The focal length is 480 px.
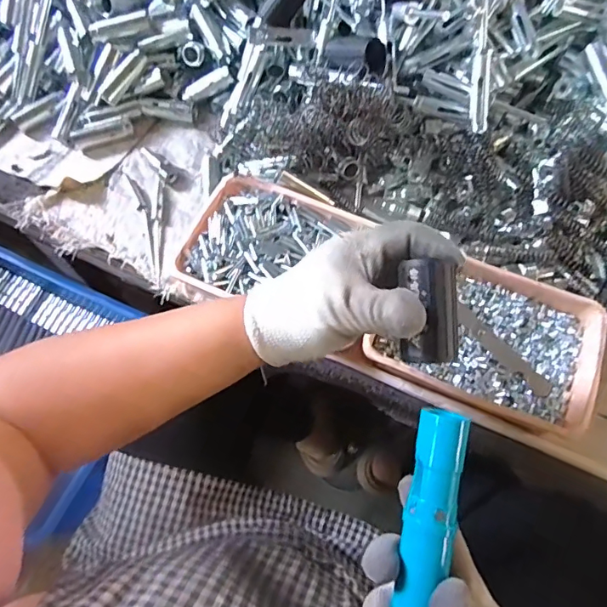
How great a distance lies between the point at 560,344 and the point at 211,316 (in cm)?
34.3

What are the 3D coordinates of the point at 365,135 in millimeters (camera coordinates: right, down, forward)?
(67, -181, 513)

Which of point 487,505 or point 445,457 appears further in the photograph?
point 487,505

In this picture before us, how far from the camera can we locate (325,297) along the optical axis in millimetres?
287

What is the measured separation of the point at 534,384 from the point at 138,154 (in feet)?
1.660

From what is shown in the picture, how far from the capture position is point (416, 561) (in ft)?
0.905

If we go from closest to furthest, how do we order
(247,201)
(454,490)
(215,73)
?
1. (454,490)
2. (247,201)
3. (215,73)

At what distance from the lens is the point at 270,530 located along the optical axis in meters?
0.487

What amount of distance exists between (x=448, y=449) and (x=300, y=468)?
75.4cm

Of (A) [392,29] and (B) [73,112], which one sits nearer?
(A) [392,29]

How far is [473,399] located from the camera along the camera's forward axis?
43.8cm

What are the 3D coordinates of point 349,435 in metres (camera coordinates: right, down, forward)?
(0.089, 0.255, 0.915)

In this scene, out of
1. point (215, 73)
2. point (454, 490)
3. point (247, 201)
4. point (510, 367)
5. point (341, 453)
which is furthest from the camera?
point (341, 453)

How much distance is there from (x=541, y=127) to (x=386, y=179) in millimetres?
174

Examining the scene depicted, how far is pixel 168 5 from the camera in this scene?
565mm

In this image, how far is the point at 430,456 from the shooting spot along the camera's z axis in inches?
11.24

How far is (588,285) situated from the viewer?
0.482 m

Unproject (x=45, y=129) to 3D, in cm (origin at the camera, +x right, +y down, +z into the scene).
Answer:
(-32.0, -21.6, 59.0)

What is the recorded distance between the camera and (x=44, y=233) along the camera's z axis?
52.8cm

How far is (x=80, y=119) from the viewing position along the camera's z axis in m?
0.579

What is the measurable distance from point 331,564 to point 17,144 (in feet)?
1.927

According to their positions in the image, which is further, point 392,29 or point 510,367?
point 392,29

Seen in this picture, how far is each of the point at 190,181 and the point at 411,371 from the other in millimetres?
333
